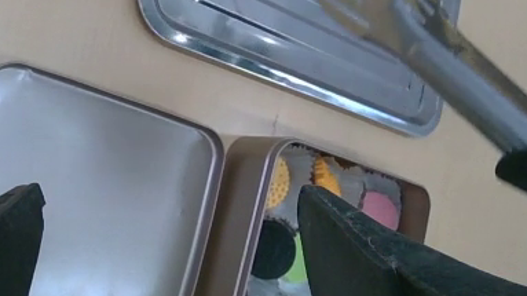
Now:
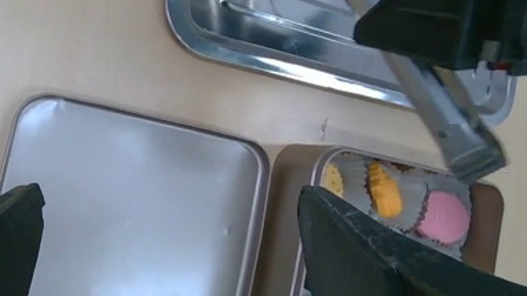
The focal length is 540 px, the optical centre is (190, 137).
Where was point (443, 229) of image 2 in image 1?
hidden
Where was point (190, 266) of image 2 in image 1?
[141, 245]
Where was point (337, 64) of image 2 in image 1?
[292, 65]
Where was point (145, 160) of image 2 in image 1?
[106, 138]
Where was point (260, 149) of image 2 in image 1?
[216, 137]
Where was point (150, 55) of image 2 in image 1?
[118, 37]
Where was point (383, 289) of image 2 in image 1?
on the gripper
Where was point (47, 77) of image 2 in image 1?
[16, 47]
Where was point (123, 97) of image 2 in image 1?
[89, 74]
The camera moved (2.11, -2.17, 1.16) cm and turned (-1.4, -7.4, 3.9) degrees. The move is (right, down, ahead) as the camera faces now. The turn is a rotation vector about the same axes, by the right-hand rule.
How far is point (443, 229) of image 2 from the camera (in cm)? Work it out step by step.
Same point in image 1: hidden, so can't triangulate
Depth by eye ~ 44.2 cm
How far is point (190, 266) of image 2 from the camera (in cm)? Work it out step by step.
Same point in image 1: (141, 245)
Lens distortion: small
Without the rotation = (141, 245) rotated by (1.4, 7.4, -3.9) degrees = (218, 232)
Parallax in y = 232 - 266 = -34 px
Pixels from centre = 232 - 137 = 95 px
Depth = (focal length * move down - pixels from centre * move ahead) / parallax = (540 * (-2.17) - 95 * 1.16) / (-34) = (-1171.8 - 110.2) / (-34) = -1282 / (-34) = 37.7 cm
